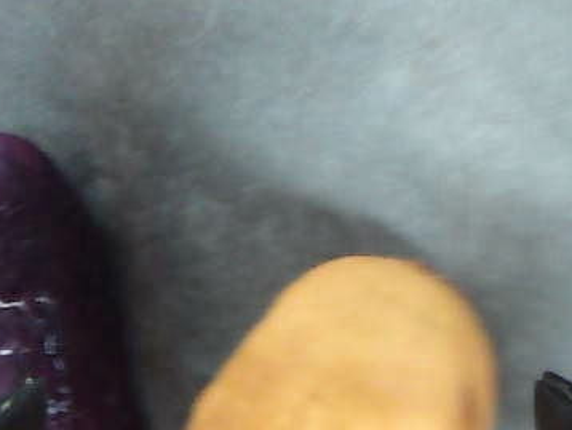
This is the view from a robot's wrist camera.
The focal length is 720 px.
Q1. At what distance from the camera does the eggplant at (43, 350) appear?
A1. Its depth is about 19.3 centimeters.

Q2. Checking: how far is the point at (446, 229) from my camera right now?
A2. The point at (446, 229) sits about 19.7 centimeters away.

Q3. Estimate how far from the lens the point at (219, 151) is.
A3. It's roughly 22.1 centimeters from the lens.

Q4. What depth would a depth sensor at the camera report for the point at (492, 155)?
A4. Roughly 19.5 centimeters.

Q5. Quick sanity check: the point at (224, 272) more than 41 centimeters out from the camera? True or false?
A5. false

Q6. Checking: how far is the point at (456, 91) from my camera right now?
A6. The depth is 20.0 centimeters.

